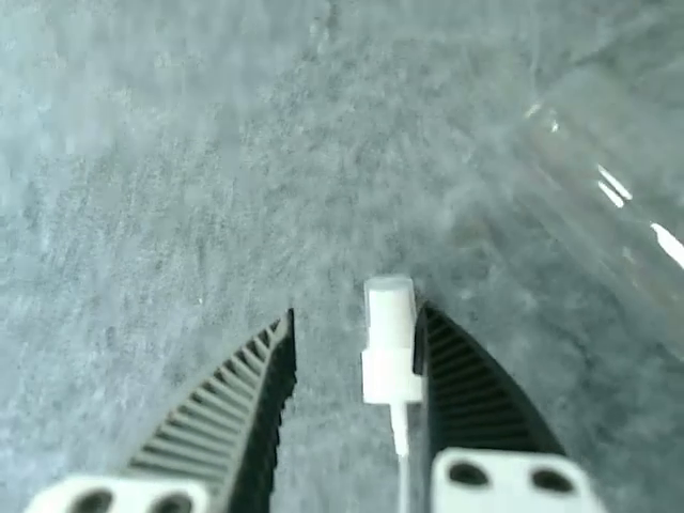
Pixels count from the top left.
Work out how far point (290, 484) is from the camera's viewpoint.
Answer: It's roughly 0.172 m from the lens.
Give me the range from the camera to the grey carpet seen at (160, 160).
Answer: Maybe 0.195 m.
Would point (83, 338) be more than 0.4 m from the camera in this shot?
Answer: nope
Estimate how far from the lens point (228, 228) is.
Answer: 0.186 m or so.
